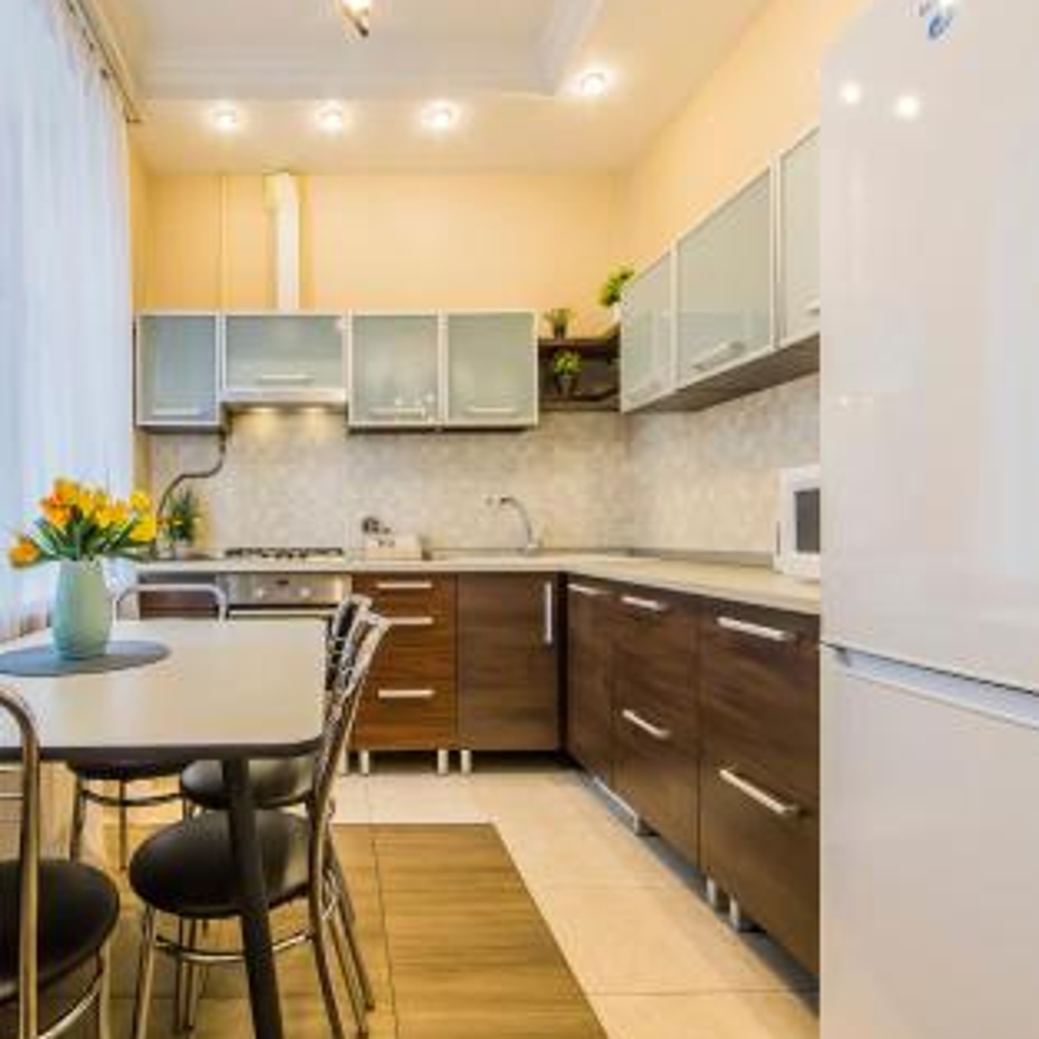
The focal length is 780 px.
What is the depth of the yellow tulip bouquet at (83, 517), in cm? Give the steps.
Edges: (8, 546), (159, 530)
Physical span ~ 31.5 cm
Apparent span = sqrt((159 - 8)**2 + (546 - 530)**2) = 152 px
Distance = focal length * physical span / apparent span = 780 * 31.5 / 152 = 161.6 cm
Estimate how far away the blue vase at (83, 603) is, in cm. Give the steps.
Edges: (82, 559), (82, 660)
Physical span ~ 20.8 cm
Apparent span = 660 - 559 = 101 px
Distance = focal length * physical span / apparent span = 780 * 20.8 / 101 = 160.6 cm
